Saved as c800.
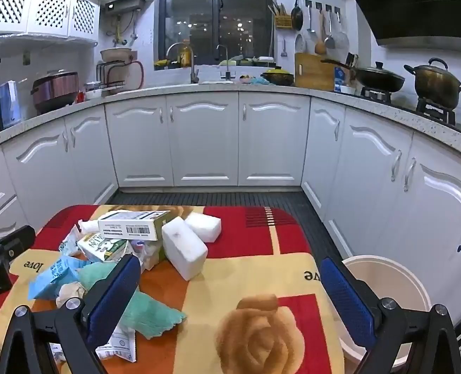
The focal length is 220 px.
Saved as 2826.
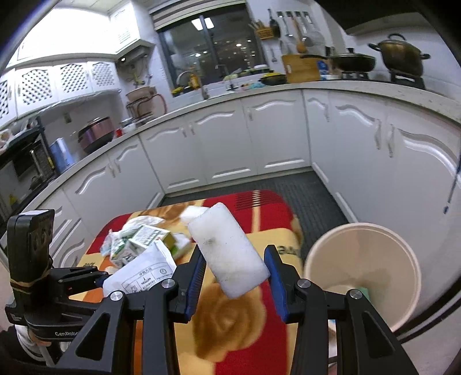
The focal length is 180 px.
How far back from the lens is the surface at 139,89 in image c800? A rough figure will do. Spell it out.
one hundred sixty-nine centimetres
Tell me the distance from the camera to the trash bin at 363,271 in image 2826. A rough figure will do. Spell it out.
thirty-seven centimetres
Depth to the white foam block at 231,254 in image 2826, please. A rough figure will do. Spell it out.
ten centimetres
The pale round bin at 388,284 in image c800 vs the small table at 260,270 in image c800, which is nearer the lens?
the small table
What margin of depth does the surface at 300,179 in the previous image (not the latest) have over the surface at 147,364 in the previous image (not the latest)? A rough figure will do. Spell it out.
one hundred thirty-six centimetres
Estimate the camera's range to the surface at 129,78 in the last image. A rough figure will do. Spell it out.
one hundred thirty-nine centimetres
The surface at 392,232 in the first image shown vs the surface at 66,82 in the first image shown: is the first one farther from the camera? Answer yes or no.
no
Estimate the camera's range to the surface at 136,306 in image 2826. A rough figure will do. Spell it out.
six centimetres
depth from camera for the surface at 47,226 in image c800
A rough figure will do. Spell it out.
thirty-eight centimetres
